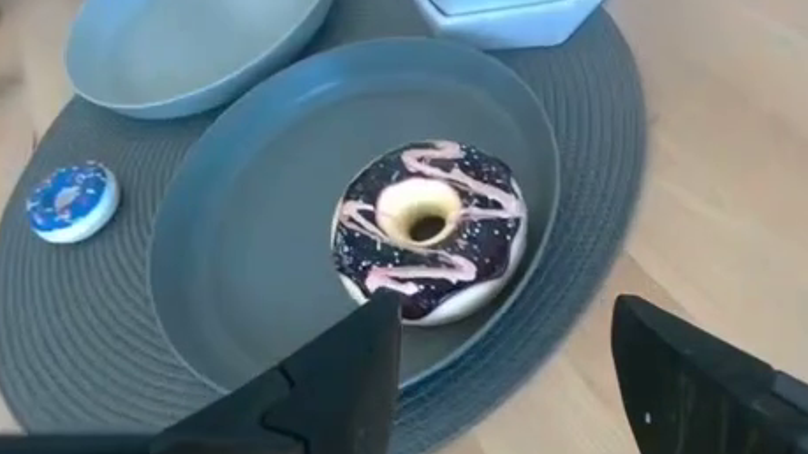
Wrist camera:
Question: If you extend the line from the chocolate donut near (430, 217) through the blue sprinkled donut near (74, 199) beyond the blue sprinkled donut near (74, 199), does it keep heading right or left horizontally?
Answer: left

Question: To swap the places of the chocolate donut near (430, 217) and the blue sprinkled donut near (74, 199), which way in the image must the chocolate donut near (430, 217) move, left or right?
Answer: left

